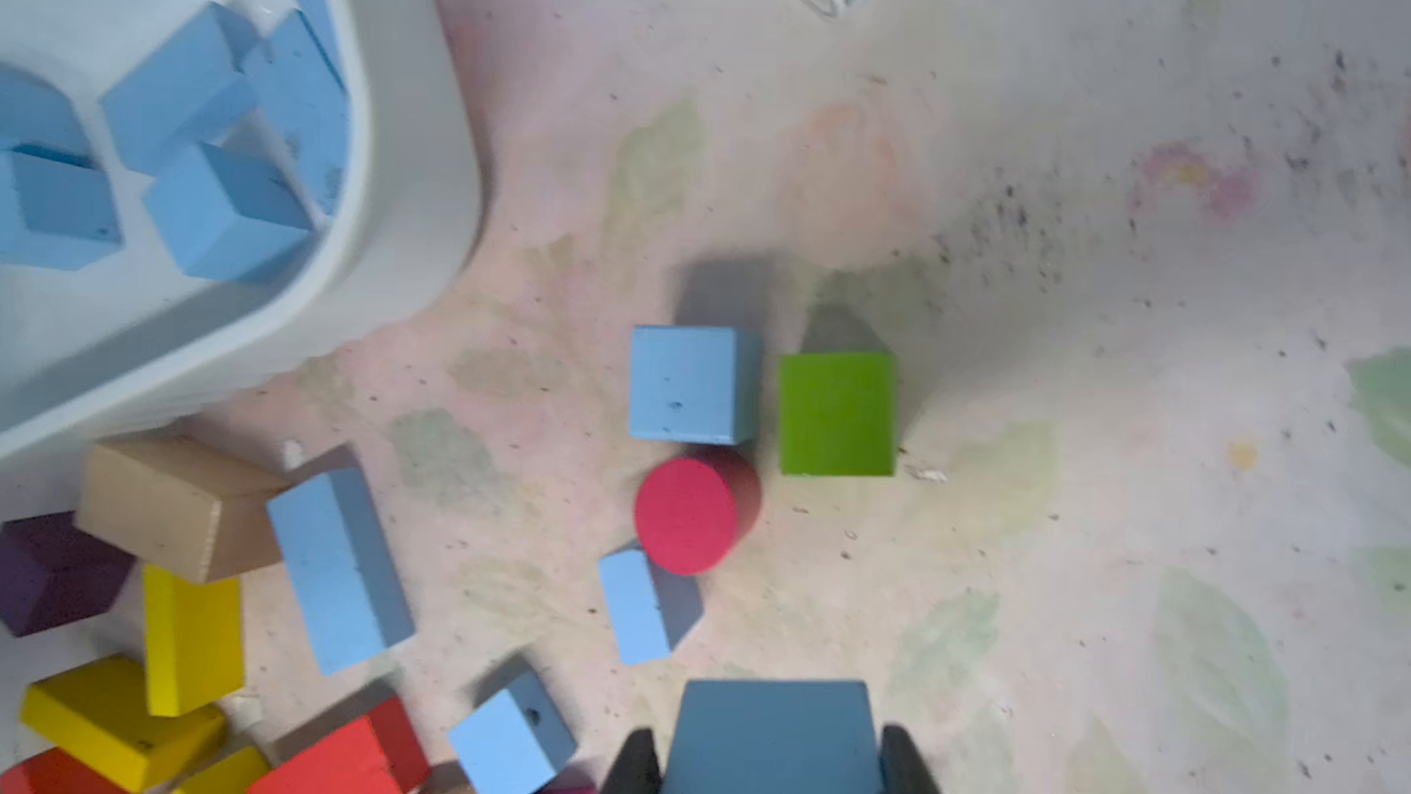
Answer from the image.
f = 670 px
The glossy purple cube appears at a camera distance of 9.5 inches.
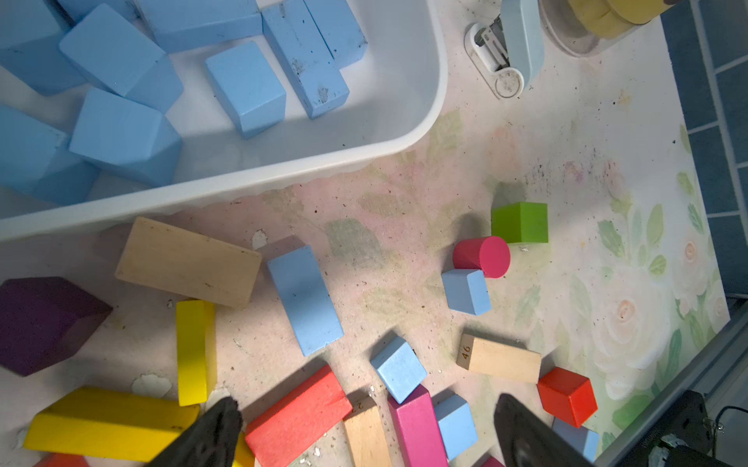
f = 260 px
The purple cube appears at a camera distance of 4.6 inches.
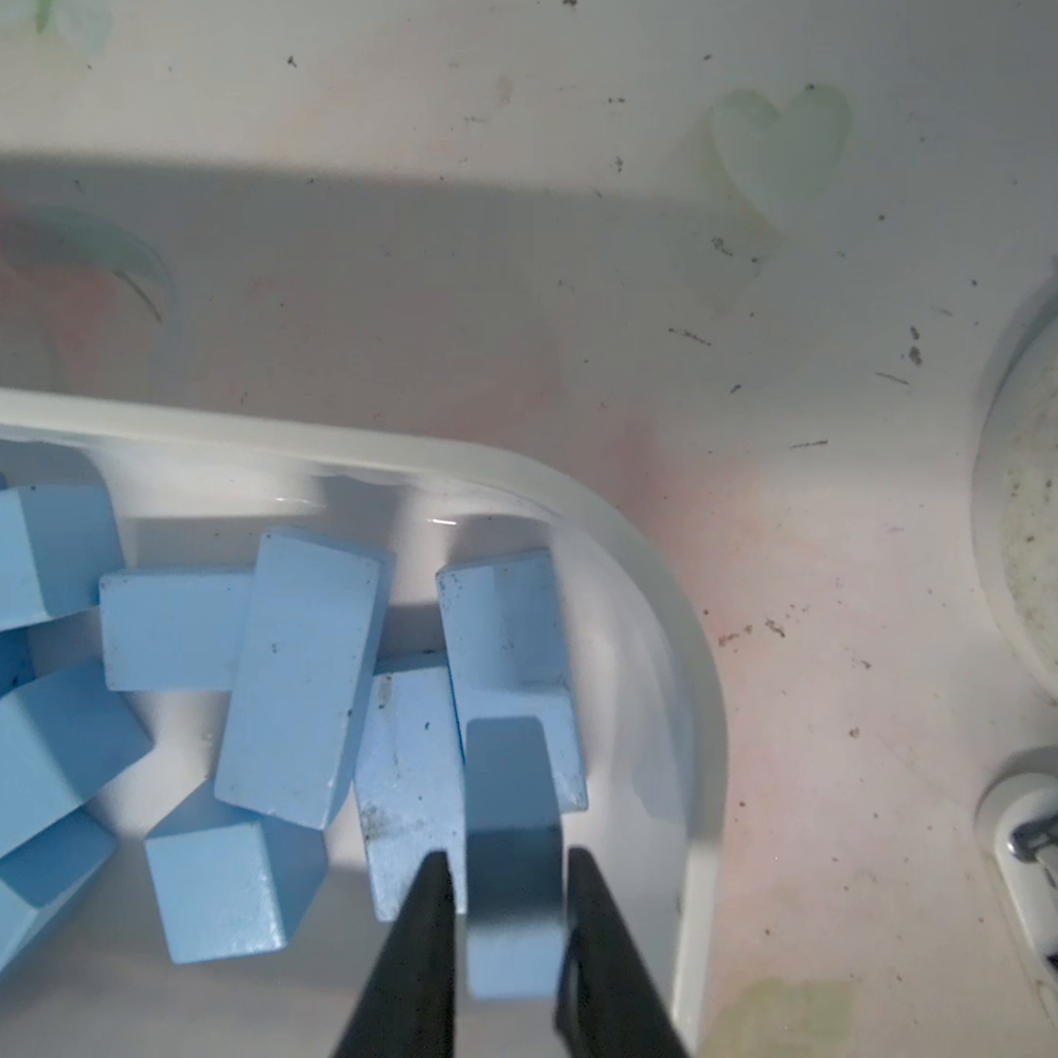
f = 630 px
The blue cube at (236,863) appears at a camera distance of 5.9 inches.
